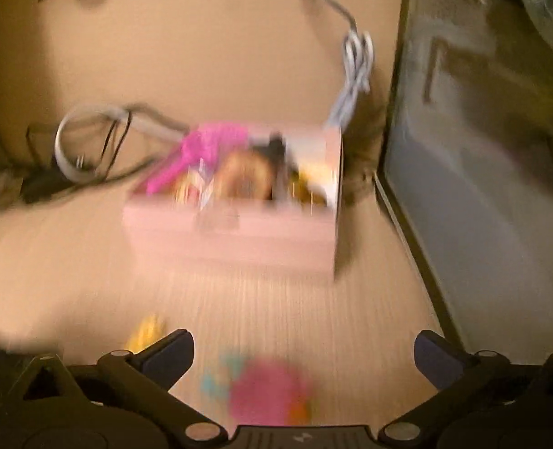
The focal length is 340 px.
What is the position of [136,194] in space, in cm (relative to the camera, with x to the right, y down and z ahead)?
(-13.5, -3.1, 31.1)

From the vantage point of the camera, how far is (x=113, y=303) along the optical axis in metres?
0.274

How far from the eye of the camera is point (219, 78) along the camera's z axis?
1.379 ft

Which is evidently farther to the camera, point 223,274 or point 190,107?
point 190,107

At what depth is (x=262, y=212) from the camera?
10.77 inches

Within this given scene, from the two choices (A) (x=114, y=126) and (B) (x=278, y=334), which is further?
(A) (x=114, y=126)

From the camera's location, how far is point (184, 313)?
26.9cm

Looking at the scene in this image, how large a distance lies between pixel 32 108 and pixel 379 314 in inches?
22.18

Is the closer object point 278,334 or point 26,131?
point 278,334

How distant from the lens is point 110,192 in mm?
415

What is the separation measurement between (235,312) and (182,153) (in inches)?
7.48

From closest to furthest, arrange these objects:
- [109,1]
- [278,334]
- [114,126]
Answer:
[278,334], [109,1], [114,126]

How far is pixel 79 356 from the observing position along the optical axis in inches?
9.02

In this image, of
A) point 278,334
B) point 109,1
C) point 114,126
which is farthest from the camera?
point 114,126

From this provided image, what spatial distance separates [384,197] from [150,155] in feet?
1.089

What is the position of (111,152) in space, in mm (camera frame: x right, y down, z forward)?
(-253, -114, 473)

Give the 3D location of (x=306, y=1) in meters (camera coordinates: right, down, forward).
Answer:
(0.031, -0.280, 0.362)

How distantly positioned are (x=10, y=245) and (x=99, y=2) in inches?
13.18

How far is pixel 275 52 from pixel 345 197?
0.680ft

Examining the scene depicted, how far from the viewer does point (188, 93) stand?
43.0 cm

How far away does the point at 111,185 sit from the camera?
0.430 meters

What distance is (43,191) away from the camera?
405 mm

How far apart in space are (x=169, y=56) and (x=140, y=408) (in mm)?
443
